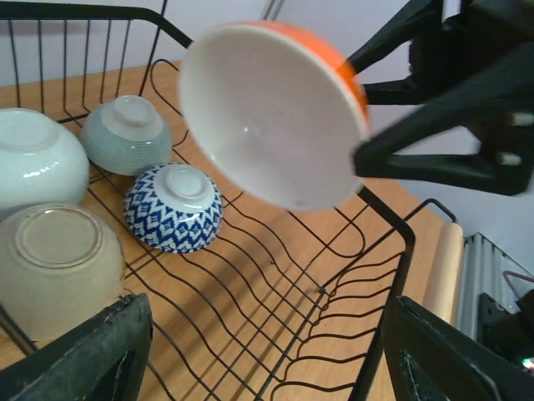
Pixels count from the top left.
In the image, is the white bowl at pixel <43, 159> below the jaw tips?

Nope

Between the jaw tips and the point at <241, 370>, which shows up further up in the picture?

The jaw tips

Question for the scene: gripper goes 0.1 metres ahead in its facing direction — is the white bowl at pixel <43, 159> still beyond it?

Yep

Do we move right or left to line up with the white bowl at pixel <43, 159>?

left

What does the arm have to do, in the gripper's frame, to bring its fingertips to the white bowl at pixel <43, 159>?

0.204 metres left, 0.024 metres down, 0.205 metres forward

